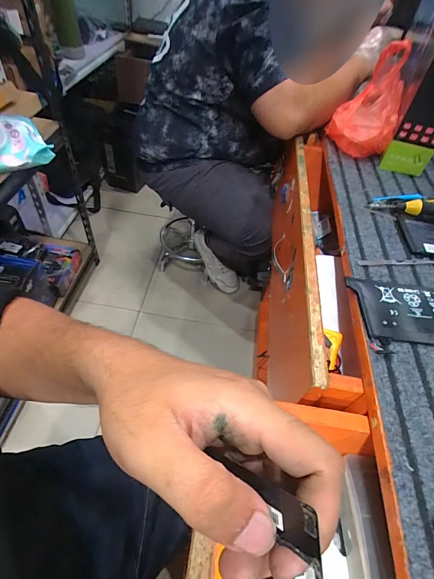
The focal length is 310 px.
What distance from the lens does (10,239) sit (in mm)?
1126

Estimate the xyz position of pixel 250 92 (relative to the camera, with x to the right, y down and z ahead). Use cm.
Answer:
(7.4, -43.7, 68.4)

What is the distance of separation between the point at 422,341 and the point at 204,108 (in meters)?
0.761

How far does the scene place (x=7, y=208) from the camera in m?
1.168

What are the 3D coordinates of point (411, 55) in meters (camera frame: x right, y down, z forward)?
(0.368, -0.442, 0.583)

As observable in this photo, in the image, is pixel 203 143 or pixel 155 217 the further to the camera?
pixel 155 217

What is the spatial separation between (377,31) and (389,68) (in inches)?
8.00

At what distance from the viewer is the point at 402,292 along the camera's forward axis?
0.399 m

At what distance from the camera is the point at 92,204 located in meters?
1.674

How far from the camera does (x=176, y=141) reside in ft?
2.866

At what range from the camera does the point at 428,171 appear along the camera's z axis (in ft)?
2.101

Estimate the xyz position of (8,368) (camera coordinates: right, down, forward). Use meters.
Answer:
(-0.177, 0.067, 0.262)

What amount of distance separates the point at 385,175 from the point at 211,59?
1.521 ft

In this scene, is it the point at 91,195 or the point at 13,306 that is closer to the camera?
the point at 13,306

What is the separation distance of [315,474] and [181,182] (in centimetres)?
89.5

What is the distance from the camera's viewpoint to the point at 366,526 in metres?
0.314

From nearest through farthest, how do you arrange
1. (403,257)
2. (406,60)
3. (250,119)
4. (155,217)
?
(403,257) < (406,60) < (250,119) < (155,217)

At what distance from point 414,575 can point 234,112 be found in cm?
90.1

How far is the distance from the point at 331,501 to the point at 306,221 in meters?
0.429

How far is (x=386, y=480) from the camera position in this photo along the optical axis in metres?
0.270

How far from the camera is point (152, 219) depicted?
1656 millimetres

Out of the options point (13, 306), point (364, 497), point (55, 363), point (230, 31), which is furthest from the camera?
point (230, 31)

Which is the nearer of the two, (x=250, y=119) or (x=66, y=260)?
(x=250, y=119)
